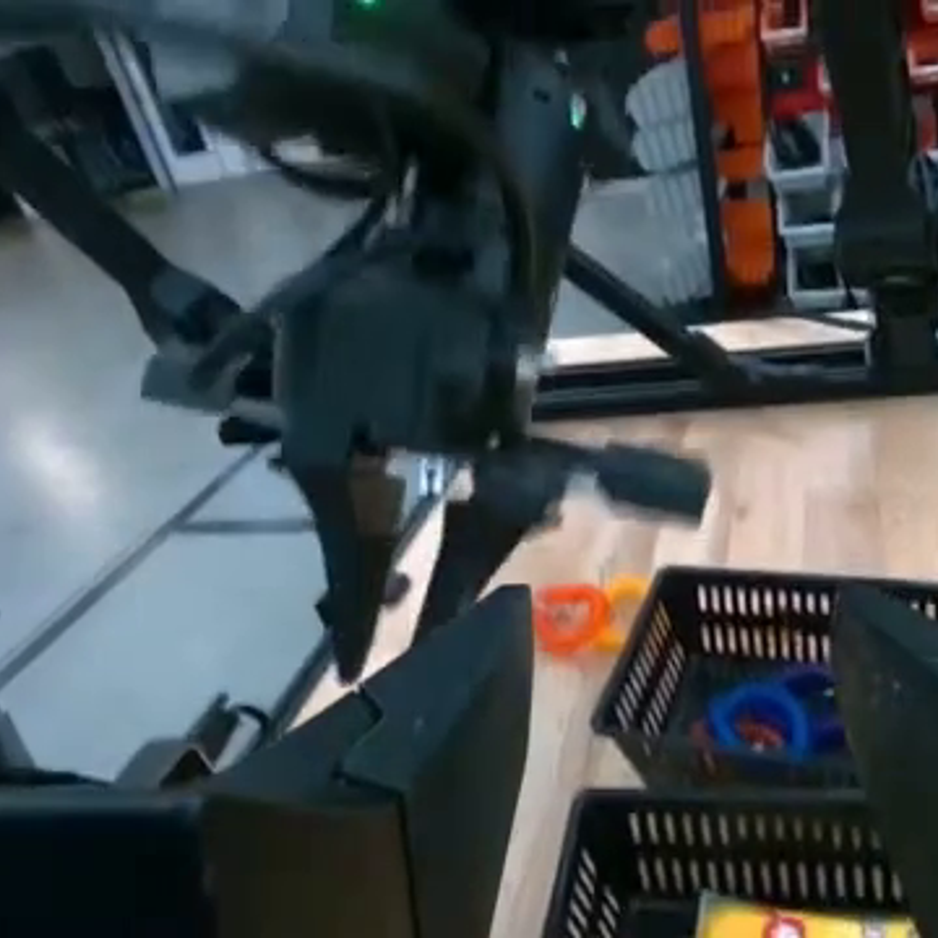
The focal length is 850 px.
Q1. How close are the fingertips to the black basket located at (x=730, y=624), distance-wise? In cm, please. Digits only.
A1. 33.8

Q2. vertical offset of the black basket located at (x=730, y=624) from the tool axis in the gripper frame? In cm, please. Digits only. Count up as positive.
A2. -17.1

